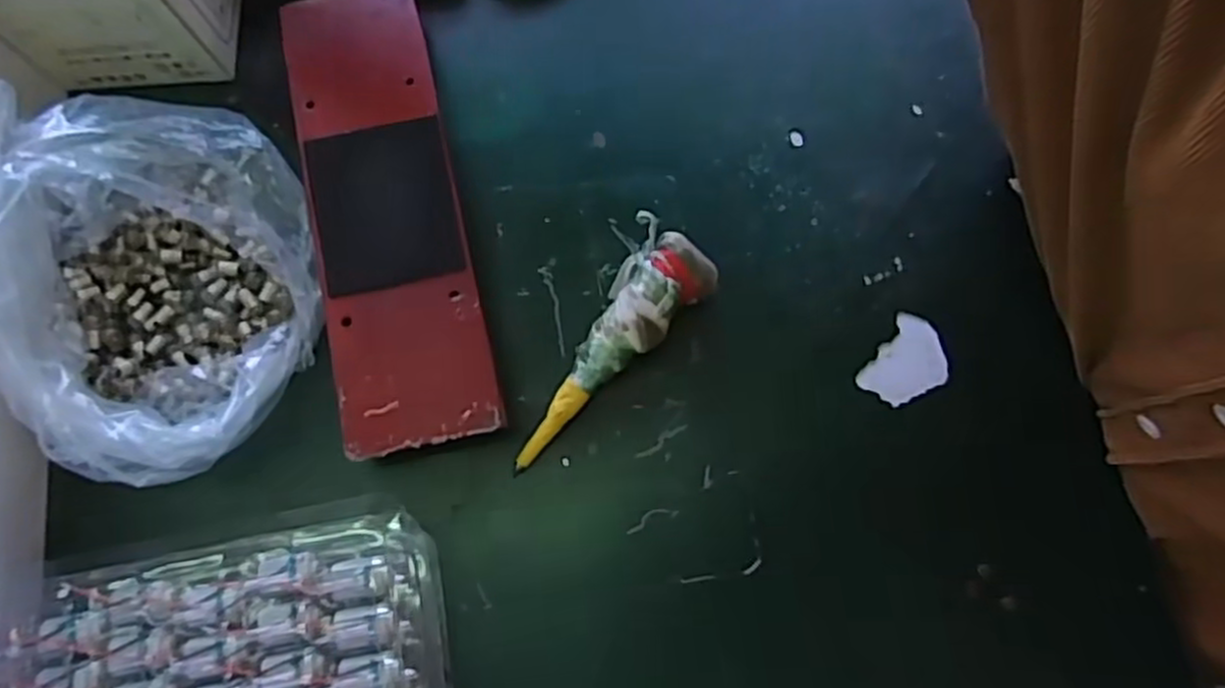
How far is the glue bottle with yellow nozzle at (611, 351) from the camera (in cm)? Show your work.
Edges: (515, 462), (717, 270)
Actual size ≈ 15.3 cm
Apparent size = √((717 − 515)² + (462 − 270)²) = 279 px
Focal length ≈ 770 px
Distance from the camera = focal length × actual size / apparent size = 770 × 15.3 / 279 = 42.2 cm
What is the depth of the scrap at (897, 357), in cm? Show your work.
Edges: (931, 325), (882, 400)
Actual size ≈ 5.1 cm
Apparent size = √((931 − 882)² + (400 − 325)²) = 90 px
Distance from the camera = focal length × actual size / apparent size = 770 × 5.1 / 90 = 43.6 cm
